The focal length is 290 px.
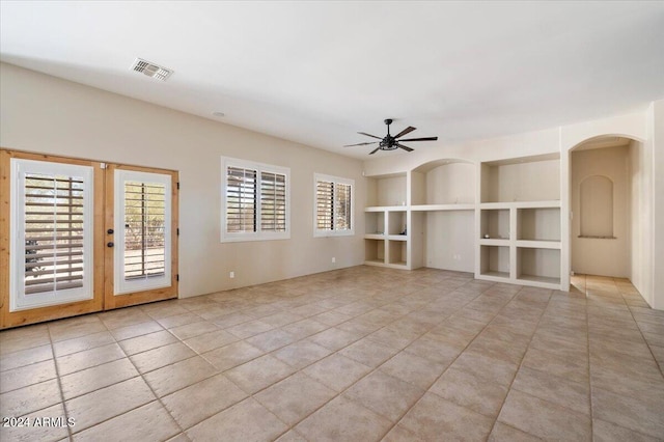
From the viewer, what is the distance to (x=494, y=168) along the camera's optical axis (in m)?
7.01

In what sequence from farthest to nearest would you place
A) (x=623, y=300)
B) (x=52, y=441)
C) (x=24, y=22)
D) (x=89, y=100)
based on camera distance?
(x=623, y=300), (x=89, y=100), (x=24, y=22), (x=52, y=441)

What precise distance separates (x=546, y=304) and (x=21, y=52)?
302 inches

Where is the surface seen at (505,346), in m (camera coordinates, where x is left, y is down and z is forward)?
(-1.87, 1.34, 3.14)

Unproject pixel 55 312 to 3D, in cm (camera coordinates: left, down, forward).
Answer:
(359, 119, 379)

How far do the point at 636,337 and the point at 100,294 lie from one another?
22.4ft

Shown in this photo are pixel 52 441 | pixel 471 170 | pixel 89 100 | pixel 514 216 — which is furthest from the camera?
pixel 471 170

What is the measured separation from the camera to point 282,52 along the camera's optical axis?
10.3 feet

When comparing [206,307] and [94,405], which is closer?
[94,405]

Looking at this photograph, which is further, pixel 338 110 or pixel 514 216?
pixel 514 216

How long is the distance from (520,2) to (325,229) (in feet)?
18.6

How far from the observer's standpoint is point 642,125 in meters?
4.80

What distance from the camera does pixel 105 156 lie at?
4.14m

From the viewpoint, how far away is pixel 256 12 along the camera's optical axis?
8.37 ft

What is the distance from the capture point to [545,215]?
21.0 ft

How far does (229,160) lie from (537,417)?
5.44 m

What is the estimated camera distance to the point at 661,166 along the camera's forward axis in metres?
4.39

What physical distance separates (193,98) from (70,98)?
150 centimetres

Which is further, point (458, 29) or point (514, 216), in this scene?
point (514, 216)

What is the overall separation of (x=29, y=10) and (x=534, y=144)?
7449mm

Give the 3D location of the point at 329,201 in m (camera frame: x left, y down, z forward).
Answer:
(0.07, -0.50, 7.54)

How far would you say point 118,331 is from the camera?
11.5ft

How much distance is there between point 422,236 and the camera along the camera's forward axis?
8148mm
